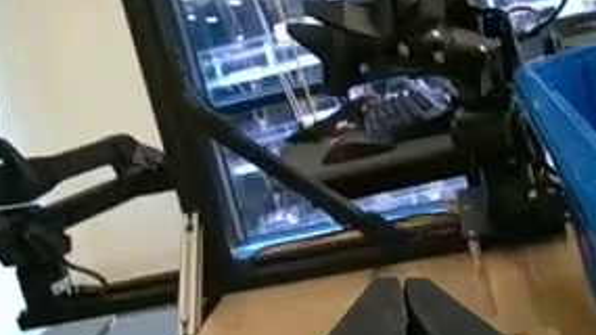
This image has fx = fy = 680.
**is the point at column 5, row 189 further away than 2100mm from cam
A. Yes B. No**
B

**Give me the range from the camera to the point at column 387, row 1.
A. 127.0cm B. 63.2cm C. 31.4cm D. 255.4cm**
B

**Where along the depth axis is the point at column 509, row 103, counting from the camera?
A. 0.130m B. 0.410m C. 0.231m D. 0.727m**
D

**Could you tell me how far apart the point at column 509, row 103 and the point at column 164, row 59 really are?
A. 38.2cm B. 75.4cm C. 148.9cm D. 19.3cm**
A

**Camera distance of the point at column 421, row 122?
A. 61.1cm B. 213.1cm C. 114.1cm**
C

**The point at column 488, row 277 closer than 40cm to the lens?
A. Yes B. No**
B

